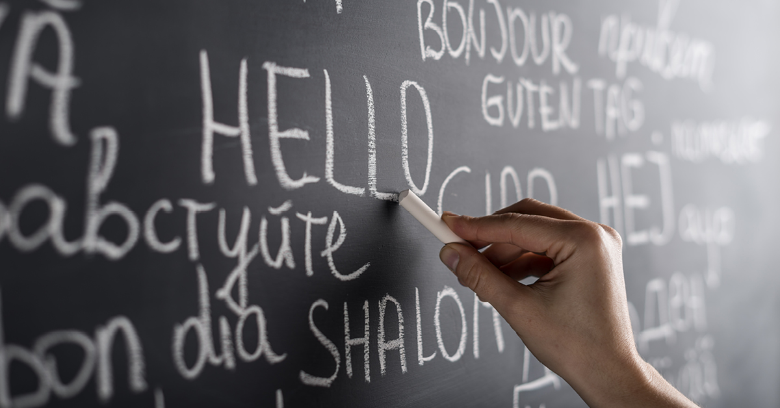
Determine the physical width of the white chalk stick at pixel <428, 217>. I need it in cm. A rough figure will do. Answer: 1
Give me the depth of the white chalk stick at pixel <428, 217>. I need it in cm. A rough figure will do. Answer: 30
